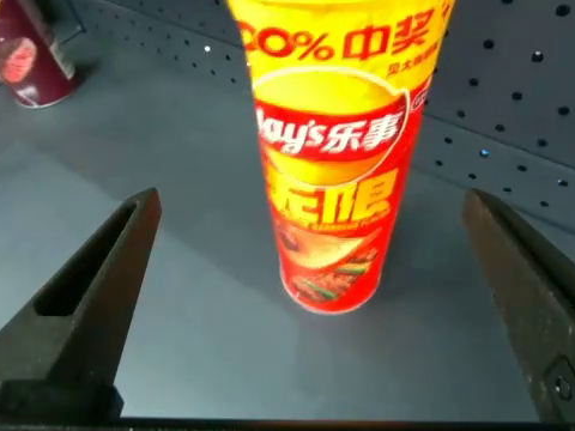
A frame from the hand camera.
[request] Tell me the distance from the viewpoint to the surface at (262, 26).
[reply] 9.6 centimetres.
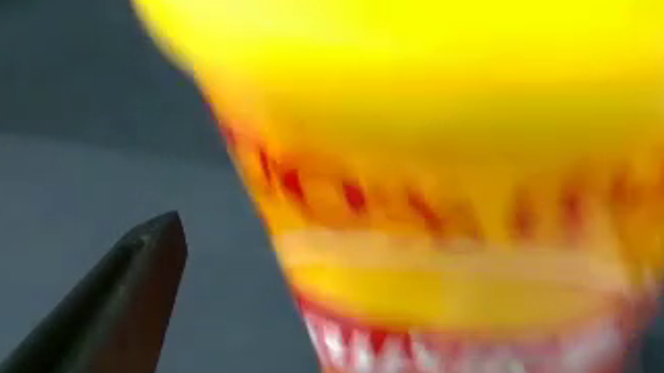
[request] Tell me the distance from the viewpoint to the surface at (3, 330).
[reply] 25.3 centimetres.
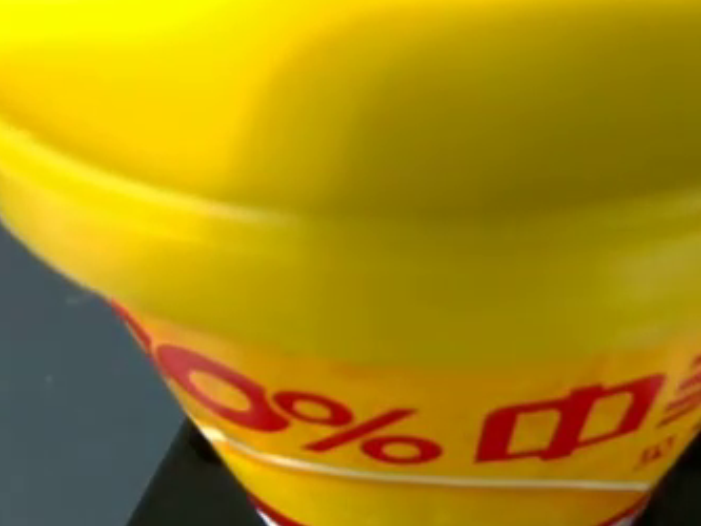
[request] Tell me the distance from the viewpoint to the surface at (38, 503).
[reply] 21.8 centimetres.
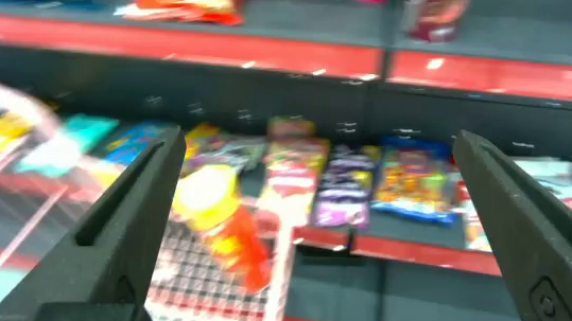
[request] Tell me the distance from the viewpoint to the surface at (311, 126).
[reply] 92.5 centimetres.
